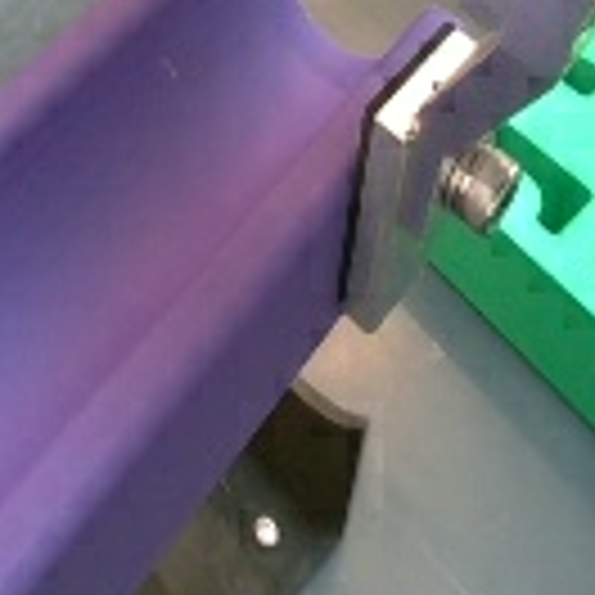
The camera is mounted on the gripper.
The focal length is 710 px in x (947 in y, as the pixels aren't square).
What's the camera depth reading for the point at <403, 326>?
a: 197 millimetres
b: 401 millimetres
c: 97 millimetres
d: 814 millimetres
b
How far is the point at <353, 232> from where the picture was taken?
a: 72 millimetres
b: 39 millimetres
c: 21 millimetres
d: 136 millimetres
d
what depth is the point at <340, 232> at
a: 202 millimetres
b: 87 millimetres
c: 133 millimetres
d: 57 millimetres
c
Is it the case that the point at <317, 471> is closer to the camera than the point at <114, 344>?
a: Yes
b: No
b
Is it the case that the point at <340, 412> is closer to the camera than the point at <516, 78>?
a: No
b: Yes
a
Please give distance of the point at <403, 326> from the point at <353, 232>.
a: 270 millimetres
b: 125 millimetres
a
